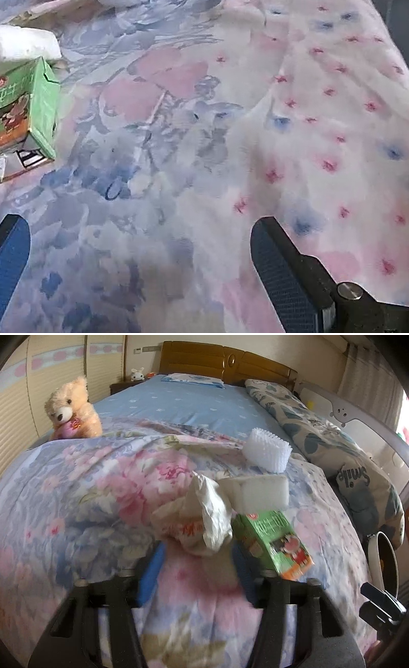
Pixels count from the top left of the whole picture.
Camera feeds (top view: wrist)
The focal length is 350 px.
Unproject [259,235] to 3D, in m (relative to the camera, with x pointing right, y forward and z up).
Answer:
(0.018, 0.115, -0.023)

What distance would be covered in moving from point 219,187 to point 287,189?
1.27 inches

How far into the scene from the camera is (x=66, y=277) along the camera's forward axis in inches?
6.15

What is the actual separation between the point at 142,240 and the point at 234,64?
12.0 centimetres

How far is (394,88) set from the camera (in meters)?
0.170

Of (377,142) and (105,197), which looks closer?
(377,142)

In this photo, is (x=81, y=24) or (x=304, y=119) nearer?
(x=304, y=119)

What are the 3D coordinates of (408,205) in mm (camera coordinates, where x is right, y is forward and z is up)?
(89, 134, -19)

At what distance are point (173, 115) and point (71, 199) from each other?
75 millimetres

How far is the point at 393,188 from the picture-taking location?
140 mm

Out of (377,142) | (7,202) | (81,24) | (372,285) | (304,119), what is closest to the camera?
(372,285)

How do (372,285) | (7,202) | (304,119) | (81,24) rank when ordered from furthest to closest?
(81,24) → (7,202) → (304,119) → (372,285)

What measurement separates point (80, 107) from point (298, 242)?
171 millimetres

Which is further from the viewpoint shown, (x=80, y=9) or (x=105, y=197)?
(x=80, y=9)

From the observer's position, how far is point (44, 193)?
0.193m

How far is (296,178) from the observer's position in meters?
0.157

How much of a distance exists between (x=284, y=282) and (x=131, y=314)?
76mm

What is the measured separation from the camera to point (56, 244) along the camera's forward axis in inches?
6.68

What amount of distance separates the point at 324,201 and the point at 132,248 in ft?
0.289

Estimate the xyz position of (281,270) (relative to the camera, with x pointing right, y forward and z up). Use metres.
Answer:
(0.022, 0.096, -0.029)

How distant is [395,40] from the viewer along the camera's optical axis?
0.883ft

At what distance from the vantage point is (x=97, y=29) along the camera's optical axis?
0.293 meters

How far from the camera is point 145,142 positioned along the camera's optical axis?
0.195 metres
